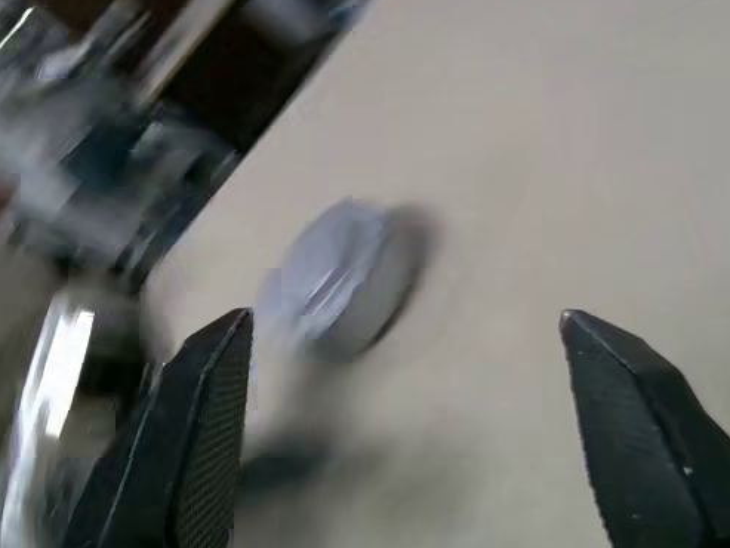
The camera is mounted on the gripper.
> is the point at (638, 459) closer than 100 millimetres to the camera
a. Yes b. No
a
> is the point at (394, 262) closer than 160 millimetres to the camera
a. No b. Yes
a
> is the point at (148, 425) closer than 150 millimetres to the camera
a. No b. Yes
b
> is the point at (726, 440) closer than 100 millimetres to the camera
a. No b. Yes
b
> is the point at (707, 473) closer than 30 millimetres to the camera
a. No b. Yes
a
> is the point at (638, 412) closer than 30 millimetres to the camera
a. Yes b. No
b
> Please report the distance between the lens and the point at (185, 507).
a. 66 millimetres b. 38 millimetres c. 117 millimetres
a
